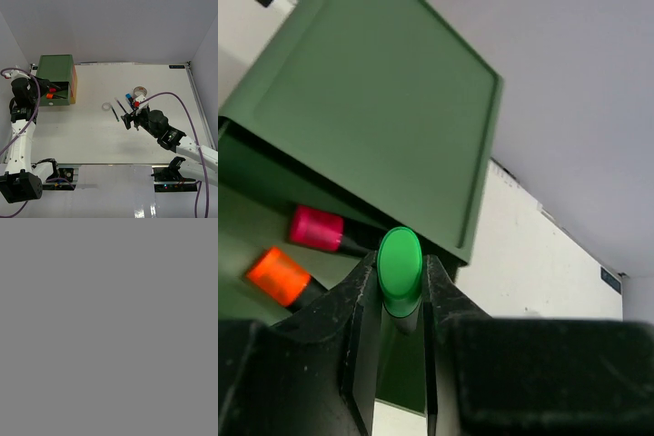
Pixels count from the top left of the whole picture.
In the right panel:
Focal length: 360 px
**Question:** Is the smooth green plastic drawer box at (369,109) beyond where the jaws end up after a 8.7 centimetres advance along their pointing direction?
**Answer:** yep

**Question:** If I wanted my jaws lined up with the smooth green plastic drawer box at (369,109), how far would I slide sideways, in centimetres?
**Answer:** left 2.7 centimetres

